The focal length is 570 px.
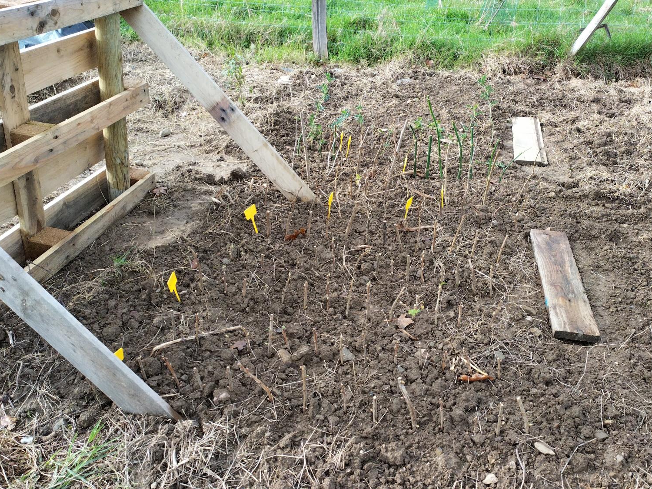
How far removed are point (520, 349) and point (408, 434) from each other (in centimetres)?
76

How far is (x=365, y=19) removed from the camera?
6640 millimetres

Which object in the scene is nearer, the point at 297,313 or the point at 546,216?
the point at 297,313

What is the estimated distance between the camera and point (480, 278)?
9.95 feet

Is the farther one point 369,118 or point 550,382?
point 369,118

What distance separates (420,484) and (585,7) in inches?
269

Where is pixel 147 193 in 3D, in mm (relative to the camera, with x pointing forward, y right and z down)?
(3757, -1158, -334)

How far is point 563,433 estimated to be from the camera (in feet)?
7.20

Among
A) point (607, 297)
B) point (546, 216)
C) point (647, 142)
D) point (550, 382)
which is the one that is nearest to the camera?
point (550, 382)

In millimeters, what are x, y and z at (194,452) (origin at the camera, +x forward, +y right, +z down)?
(2122, -483, 768)

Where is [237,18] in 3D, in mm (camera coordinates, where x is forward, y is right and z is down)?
(6754, -1042, -2664)

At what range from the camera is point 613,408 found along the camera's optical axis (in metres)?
2.30

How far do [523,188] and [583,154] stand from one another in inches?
34.4

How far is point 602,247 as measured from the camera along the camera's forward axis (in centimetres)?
334

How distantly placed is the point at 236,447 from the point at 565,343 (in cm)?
160

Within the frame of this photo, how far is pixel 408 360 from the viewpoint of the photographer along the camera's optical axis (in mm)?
2520

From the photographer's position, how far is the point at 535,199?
149 inches

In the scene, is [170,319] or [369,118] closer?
[170,319]

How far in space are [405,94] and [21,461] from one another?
433cm

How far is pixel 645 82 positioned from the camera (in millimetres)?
5709

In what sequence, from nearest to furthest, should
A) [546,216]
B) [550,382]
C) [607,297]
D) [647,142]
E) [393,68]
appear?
[550,382] < [607,297] < [546,216] < [647,142] < [393,68]

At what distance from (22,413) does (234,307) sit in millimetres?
978

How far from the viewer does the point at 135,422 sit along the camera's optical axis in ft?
7.32
